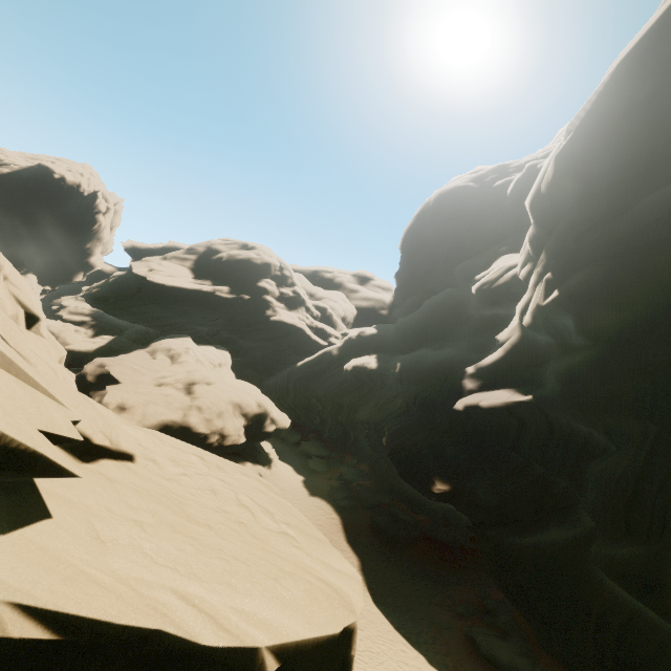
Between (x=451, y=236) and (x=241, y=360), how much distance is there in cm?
4486

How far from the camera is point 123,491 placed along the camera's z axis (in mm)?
5547

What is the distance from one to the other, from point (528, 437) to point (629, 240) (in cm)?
1166

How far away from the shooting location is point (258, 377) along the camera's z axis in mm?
54906

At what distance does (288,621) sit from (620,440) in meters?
16.9

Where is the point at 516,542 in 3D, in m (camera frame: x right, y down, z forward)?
(9.16, 10.49, 17.00)

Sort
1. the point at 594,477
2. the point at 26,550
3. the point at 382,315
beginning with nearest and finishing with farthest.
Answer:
the point at 26,550 < the point at 594,477 < the point at 382,315

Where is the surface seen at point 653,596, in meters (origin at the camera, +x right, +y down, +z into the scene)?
(9.88, 8.09, 10.42)

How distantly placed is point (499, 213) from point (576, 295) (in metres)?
43.3

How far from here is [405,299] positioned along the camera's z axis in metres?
73.9

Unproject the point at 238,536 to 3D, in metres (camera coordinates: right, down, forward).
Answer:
(-1.73, 3.58, 5.98)

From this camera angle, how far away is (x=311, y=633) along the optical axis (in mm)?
4508

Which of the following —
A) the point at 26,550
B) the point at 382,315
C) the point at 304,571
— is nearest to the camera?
the point at 26,550

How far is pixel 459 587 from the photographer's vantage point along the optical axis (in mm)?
23156

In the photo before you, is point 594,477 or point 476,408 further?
point 476,408

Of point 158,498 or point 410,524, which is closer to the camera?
point 158,498

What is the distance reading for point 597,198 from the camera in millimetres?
17641

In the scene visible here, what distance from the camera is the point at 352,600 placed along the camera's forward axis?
19.9 ft

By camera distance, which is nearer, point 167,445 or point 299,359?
point 167,445

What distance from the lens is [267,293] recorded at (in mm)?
51531

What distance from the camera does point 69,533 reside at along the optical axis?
3.96 metres

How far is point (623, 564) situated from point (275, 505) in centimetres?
1242

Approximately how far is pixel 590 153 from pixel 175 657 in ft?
80.8
